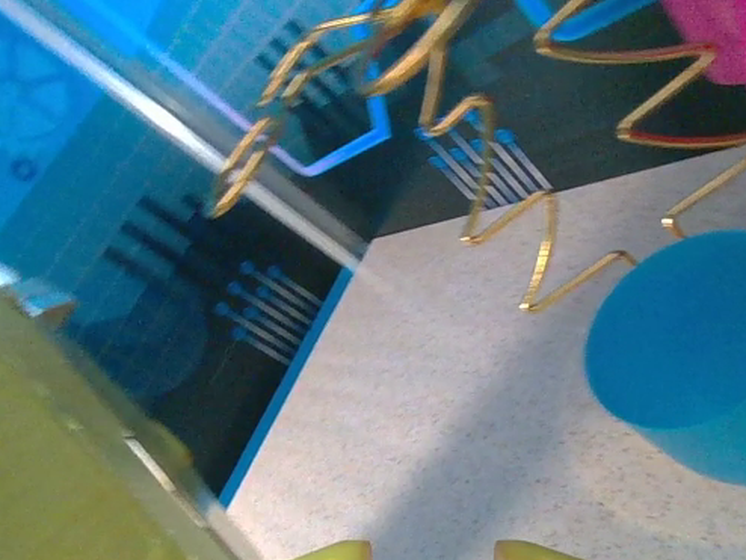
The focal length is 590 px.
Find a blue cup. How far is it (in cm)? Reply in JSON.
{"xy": [715, 347], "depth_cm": 20.1}
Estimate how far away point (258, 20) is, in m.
0.595
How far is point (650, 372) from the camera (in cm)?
21.5
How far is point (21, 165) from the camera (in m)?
0.731
